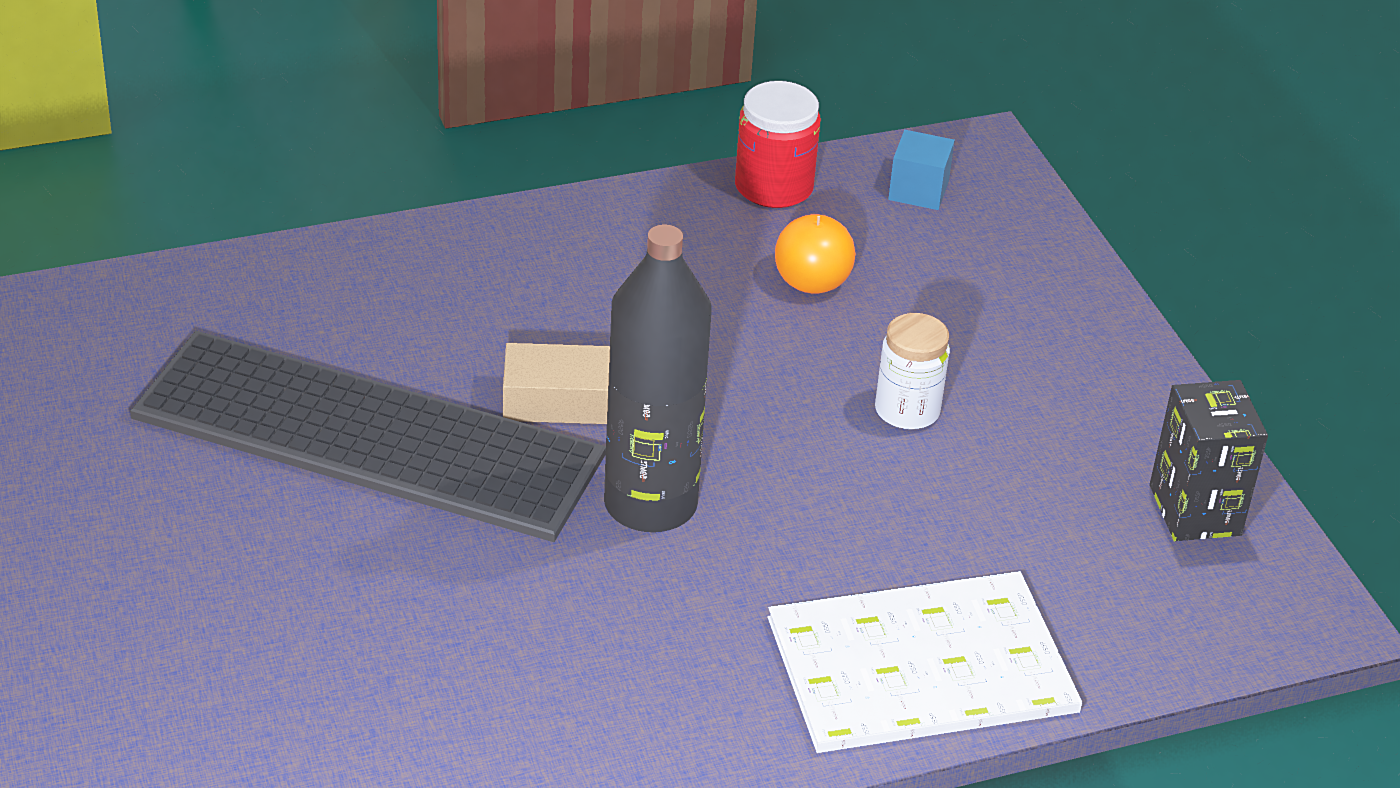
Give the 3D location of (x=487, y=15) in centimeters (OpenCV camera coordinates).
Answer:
(-32.7, -58.2, 399.5)

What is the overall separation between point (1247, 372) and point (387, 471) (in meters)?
1.730

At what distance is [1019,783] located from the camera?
3149 mm

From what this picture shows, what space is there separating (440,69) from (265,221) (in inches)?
15.02

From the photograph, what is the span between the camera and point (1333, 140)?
13.830 ft

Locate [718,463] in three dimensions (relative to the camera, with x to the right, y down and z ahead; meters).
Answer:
(0.018, 0.066, 2.471)

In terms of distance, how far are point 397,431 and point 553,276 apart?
299 millimetres

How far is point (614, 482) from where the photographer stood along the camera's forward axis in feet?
7.800

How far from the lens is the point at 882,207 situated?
2791mm

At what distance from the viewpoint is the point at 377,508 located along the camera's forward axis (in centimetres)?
240.0

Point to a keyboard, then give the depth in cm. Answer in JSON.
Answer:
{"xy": [372, 435], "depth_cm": 245.0}

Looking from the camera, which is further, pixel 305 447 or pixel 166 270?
pixel 166 270

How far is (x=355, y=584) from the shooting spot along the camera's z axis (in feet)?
7.628

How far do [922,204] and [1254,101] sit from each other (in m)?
1.664

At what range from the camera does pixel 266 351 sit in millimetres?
2538

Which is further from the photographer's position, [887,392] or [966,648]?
[887,392]

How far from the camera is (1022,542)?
2411 millimetres

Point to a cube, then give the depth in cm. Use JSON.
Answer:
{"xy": [921, 169], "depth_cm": 276.5}
